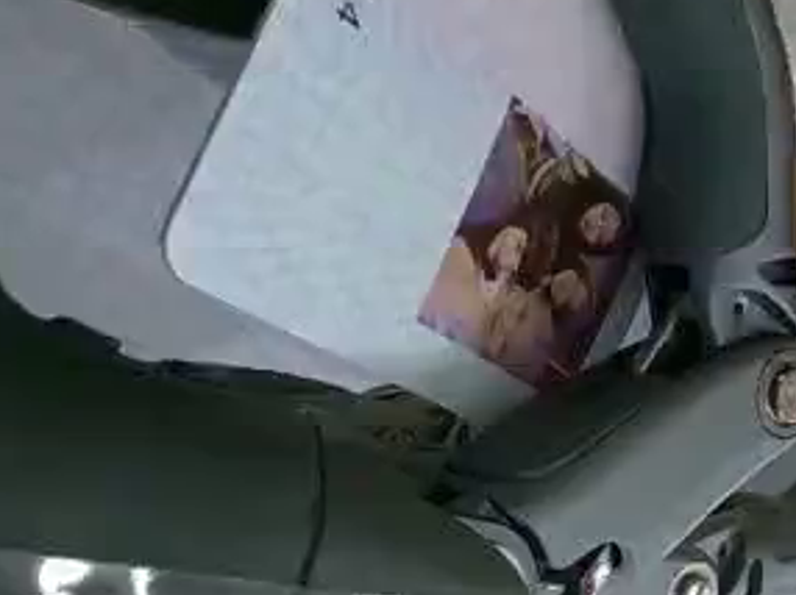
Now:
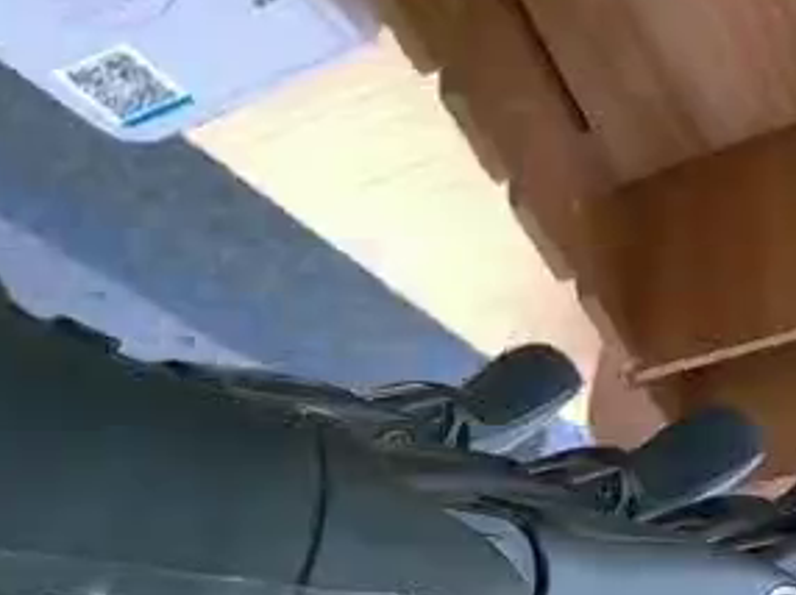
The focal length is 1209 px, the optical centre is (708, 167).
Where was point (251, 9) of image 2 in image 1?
out of view
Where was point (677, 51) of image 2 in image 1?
out of view
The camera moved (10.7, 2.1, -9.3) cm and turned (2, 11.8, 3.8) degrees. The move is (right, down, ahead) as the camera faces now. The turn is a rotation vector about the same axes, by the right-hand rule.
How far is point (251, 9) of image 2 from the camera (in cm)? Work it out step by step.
Same point in image 1: out of view, so can't triangulate
Depth ≈ 29.3 cm
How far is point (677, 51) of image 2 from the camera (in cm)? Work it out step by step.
Same point in image 1: out of view, so can't triangulate
Depth ≈ 27.6 cm
